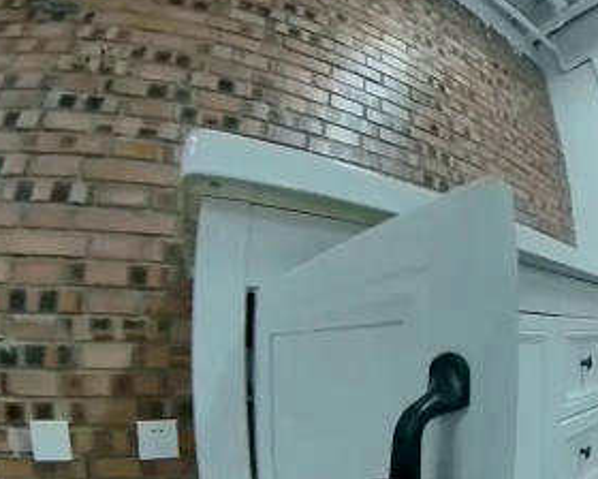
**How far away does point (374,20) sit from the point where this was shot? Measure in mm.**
1265 mm

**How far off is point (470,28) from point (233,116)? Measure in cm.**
164.2 cm

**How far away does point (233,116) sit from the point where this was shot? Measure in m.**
0.909 m

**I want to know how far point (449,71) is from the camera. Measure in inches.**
53.9 in

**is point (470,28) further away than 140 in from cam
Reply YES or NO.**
NO

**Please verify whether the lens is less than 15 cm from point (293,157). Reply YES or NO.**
NO

